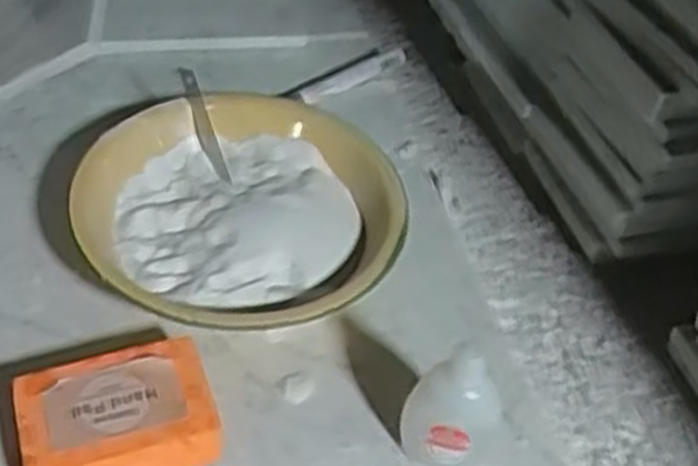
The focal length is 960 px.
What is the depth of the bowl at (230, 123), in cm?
56.0
